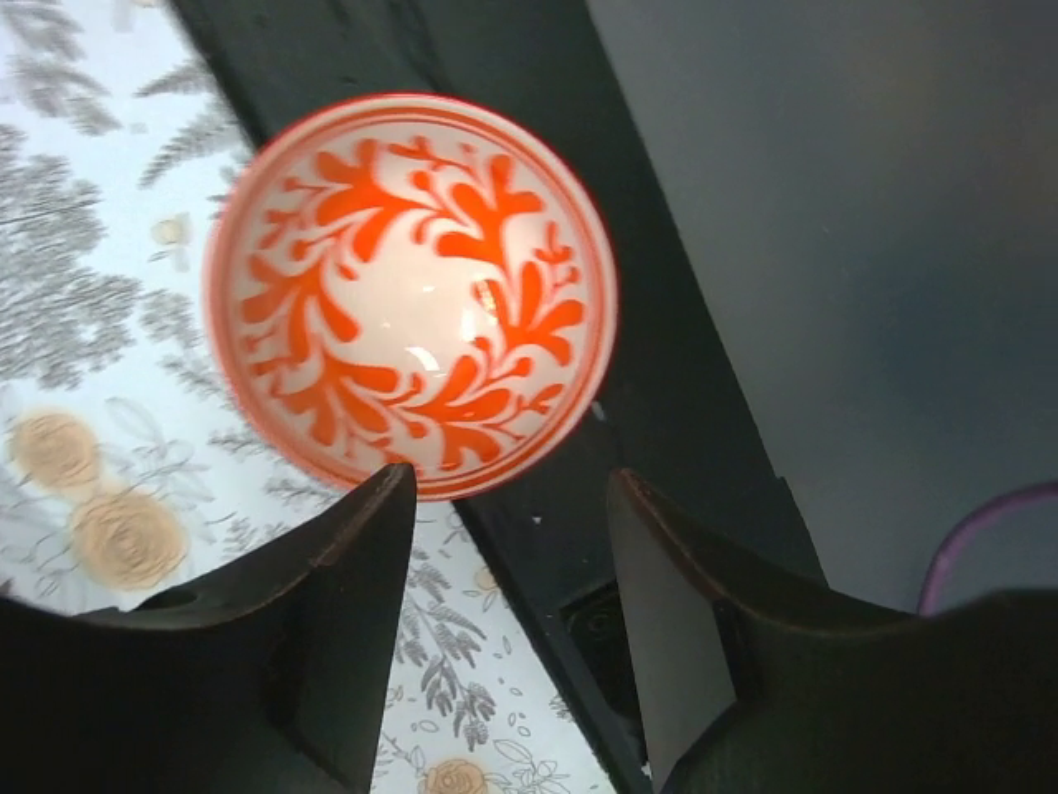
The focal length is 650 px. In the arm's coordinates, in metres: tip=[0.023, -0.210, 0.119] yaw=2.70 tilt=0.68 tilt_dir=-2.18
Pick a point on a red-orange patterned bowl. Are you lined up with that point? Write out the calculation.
Red-orange patterned bowl: at (414, 280)
Going straight down, the gripper lands at: (493, 436)
Error right in the picture ~ -0.023 m
Error up in the picture ~ 0.043 m
Picture right, in the arm's axes = (cos(yaw), sin(yaw)) = (cos(2.70), sin(2.70)) = (-0.904, 0.427)
Picture up, in the arm's axes = (-sin(yaw), cos(yaw)) = (-0.427, -0.904)
Move = error right * picture right + error up * picture up = -0.023 * (-0.904, 0.427) + 0.043 * (-0.427, -0.904) = (0.002, -0.049) m
Goal = tip + move = (0.023, -0.210) + (0.002, -0.049) = (0.025, -0.259) m
Distance to move = sqrt(0.002**2 + (-0.049)**2) = 0.049 m
Lined up (within 0.02 m)? 0.049 >= 0.02, so no
